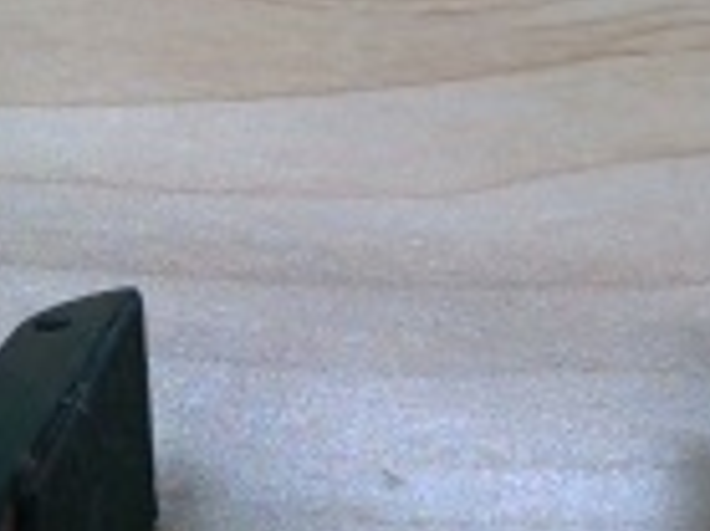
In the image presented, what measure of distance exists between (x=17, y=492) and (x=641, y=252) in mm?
76

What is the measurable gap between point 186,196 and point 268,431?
0.099 ft

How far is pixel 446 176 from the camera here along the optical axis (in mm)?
125

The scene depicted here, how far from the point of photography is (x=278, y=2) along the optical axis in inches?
5.49

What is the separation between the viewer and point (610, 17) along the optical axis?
0.138 meters

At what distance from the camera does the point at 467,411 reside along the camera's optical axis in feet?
0.358

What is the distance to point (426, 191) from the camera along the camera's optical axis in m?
0.124

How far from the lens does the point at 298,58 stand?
13.5 centimetres

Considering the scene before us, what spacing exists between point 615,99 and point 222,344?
5.5cm

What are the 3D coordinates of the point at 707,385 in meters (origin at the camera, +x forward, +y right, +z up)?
(0.111, 0.035, -0.012)

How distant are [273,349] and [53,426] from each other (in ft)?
0.142

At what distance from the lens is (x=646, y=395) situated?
0.361ft

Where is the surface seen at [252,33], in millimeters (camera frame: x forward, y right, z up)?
(137, -12, 28)

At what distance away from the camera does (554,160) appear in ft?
0.414

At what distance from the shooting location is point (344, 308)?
0.116 metres

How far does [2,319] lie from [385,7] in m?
0.060

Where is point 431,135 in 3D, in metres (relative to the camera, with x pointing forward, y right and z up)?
(0.128, 0.009, 0.015)
